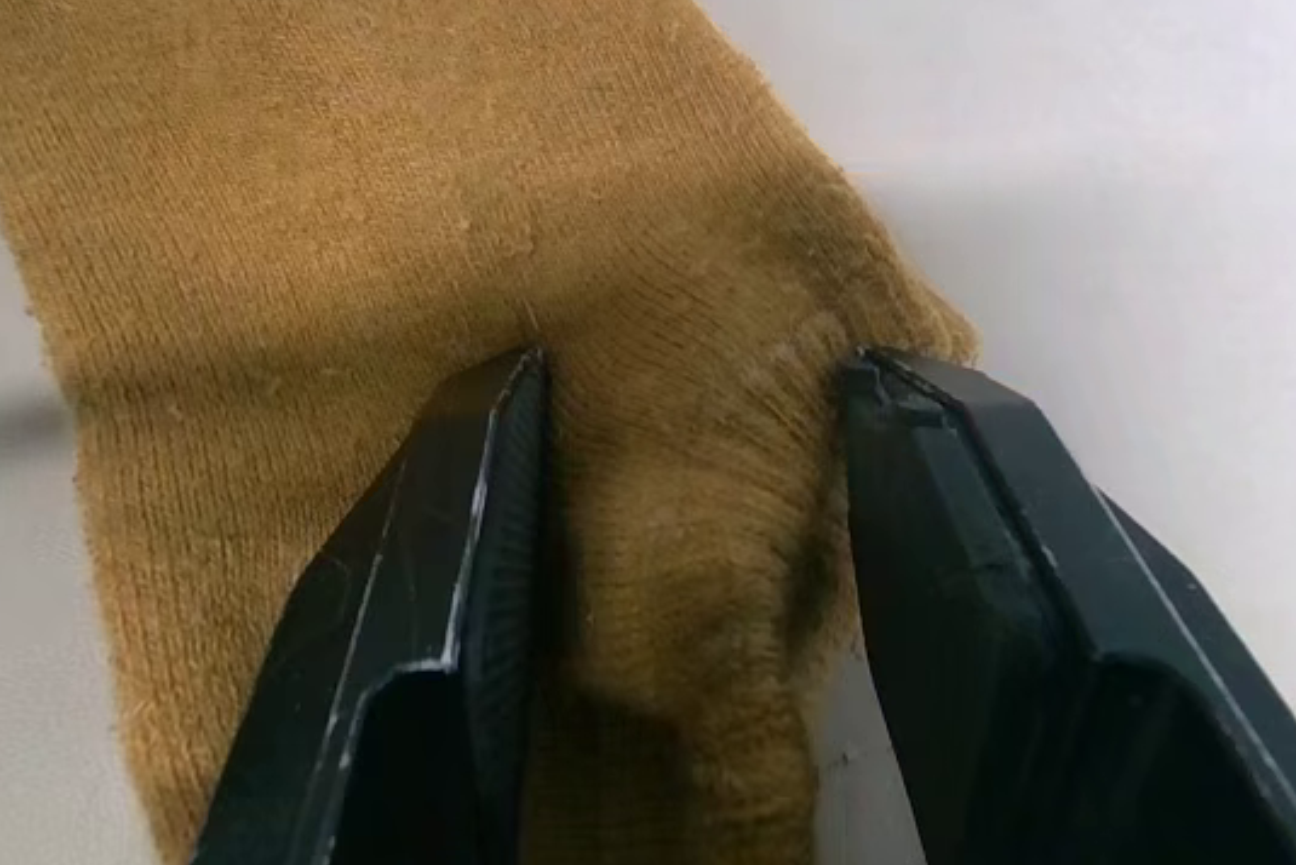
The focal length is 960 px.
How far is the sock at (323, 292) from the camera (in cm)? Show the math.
Actual size ≈ 7.8 cm
Edge pixels: (59, 377), (804, 139)
Size in pixels = √((804 - 59)² + (377 - 139)²) = 782 px
Depth = focal length · actual size / size in pixels = 960 · 7.8 / 782 = 9.6 cm
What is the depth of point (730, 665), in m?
0.079
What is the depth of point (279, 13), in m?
0.108
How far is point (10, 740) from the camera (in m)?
0.083
